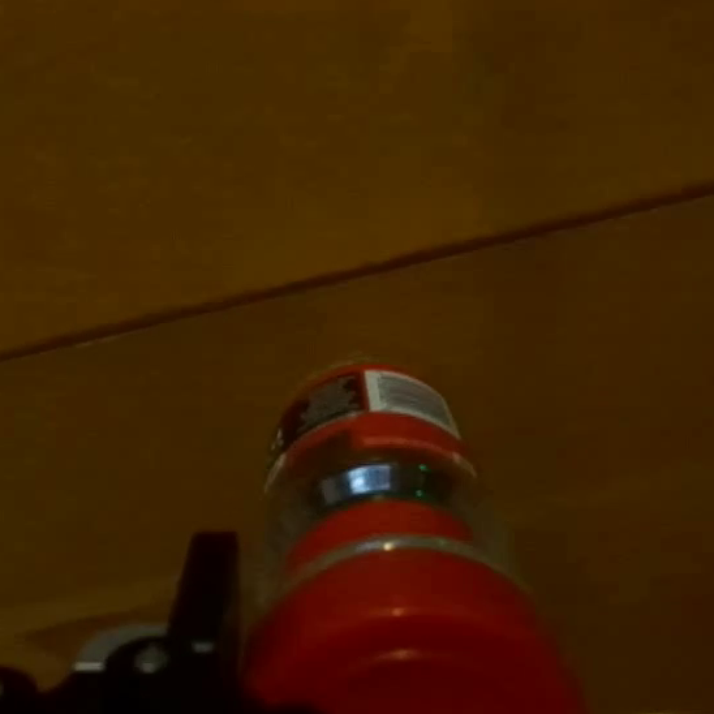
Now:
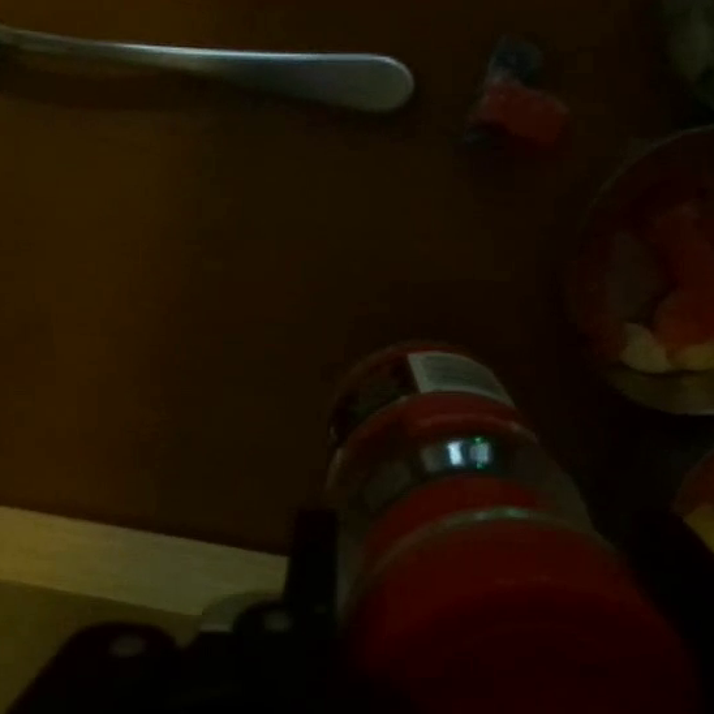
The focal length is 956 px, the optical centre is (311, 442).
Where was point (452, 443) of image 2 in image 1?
moved
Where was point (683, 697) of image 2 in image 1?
on the gripper
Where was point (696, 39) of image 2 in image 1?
out of view
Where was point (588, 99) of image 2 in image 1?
out of view
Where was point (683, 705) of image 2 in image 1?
on the gripper
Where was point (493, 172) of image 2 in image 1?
out of view
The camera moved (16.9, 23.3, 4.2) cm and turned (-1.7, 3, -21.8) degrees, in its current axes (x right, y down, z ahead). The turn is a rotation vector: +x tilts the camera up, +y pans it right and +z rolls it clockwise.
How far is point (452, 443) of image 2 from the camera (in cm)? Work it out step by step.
Match in image 1: it moved, so can't triangulate
Depth ≈ 16.6 cm
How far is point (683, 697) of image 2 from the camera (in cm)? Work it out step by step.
Match in image 1: it moves with the camera, so can't triangulate
Depth ≈ 12.6 cm
